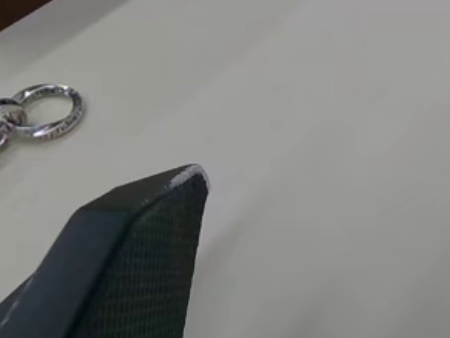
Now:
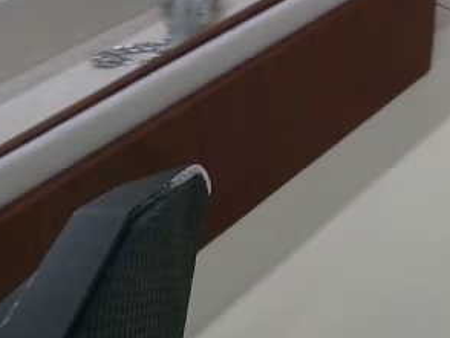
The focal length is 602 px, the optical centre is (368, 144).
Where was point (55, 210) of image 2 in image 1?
out of view
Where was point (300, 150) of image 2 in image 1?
out of view
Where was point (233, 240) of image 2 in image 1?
out of view
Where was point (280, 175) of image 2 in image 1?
out of view
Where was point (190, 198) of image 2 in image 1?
on the gripper
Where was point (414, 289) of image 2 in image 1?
out of view
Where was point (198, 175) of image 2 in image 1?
on the gripper
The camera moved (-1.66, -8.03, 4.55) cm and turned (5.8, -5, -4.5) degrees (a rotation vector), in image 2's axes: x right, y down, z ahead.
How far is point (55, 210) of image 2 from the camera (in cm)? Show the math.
Match in image 1: out of view, so can't triangulate
Depth: about 13.1 cm
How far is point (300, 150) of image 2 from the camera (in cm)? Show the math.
Match in image 1: out of view, so can't triangulate
Depth: about 19.5 cm
